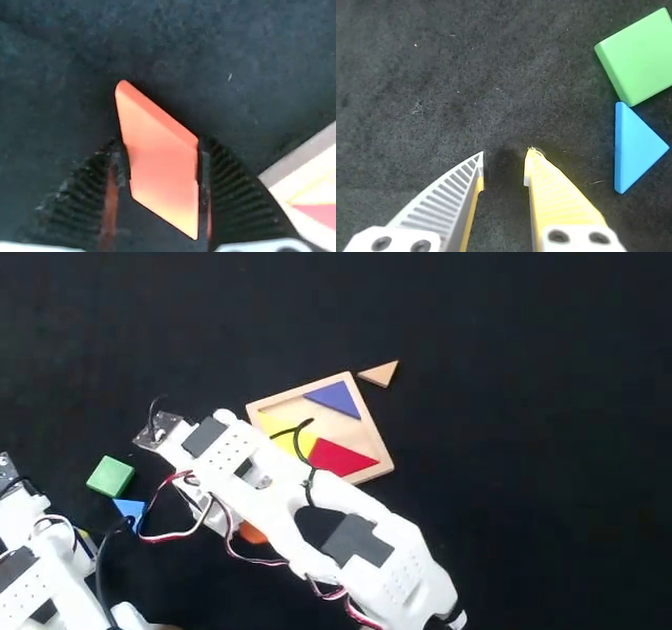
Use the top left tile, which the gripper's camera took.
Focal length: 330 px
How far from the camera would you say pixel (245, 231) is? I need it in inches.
Approx. 3.4 inches
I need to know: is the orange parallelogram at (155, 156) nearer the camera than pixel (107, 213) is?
No
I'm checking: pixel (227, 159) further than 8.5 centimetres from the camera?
Yes
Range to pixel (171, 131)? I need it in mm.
Approx. 109 millimetres
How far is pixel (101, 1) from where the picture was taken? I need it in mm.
Approx. 89 millimetres
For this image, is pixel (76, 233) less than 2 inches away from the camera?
No
